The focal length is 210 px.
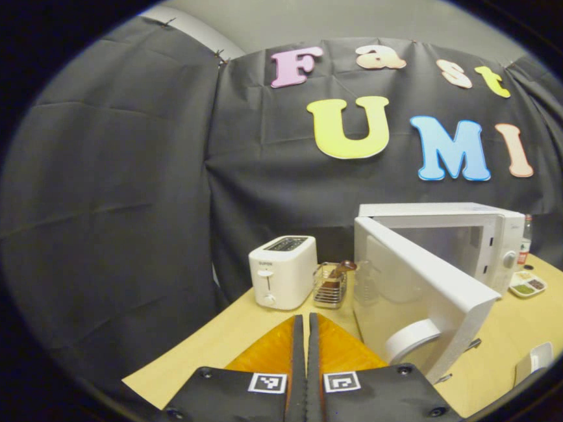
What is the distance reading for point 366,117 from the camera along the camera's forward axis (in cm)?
72.2

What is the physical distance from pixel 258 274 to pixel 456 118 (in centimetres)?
104.8

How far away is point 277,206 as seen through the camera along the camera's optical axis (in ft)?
2.726

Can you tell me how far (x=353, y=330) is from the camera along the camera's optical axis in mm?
364

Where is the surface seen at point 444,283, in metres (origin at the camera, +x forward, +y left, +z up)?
(0.097, -0.106, -0.053)

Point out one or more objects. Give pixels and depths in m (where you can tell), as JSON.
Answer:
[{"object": "small wire rack", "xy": [332, 286]}, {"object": "white toaster", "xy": [282, 270], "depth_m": 0.473}]

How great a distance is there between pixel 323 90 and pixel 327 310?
99.1 centimetres

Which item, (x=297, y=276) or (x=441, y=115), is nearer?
(x=297, y=276)

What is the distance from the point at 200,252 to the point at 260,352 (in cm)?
82.7

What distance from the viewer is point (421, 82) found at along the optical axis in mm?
620

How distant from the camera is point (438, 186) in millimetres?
640

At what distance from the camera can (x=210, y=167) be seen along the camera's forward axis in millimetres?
905

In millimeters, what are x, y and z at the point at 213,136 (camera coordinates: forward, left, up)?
(914, 334, 413)

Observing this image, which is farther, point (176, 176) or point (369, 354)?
point (176, 176)

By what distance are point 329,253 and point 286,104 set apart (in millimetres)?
780

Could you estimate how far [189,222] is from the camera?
2.631 feet

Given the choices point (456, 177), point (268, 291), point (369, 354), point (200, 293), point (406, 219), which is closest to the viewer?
point (369, 354)

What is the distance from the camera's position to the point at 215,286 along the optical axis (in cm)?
89.1
